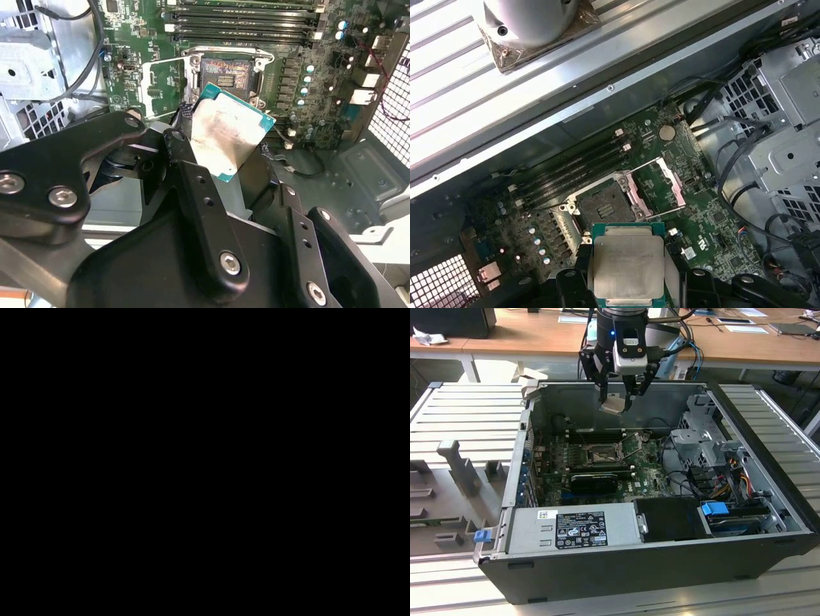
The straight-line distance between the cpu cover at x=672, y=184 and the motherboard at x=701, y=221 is 5.8cm.
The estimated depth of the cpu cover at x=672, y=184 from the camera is 32.1cm.
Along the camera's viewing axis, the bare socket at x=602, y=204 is 31.7cm out.
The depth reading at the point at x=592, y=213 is 31.6cm.
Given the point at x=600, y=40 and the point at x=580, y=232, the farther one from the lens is the point at x=600, y=40.
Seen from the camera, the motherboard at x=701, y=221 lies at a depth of 31.6cm.
